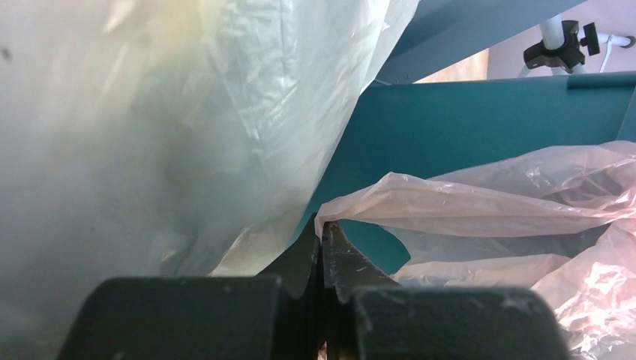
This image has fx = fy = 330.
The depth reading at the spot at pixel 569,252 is 13.2 centimetres.
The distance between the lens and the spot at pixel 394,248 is 18.9 centimetres.
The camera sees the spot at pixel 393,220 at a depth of 14.9 centimetres.
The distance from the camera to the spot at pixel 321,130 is 10.0 centimetres.
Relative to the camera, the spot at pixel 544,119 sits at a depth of 15.9 centimetres.
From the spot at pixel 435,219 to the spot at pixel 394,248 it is 4.7 centimetres.
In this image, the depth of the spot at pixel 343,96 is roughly 10.0 centimetres.
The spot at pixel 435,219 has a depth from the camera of 14.9 centimetres.
